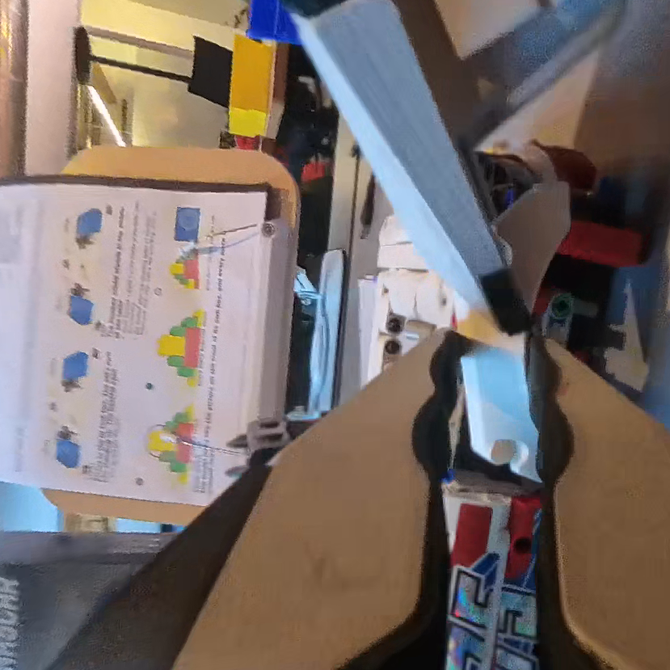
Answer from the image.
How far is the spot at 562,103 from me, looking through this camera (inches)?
~8.6 inches
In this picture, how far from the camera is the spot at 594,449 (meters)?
~0.090 meters
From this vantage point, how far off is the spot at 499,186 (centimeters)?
~16.5 centimeters
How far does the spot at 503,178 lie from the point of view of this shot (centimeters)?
~16.6 centimeters
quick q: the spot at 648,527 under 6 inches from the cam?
yes
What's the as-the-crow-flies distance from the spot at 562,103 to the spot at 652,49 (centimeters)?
~5.2 centimeters
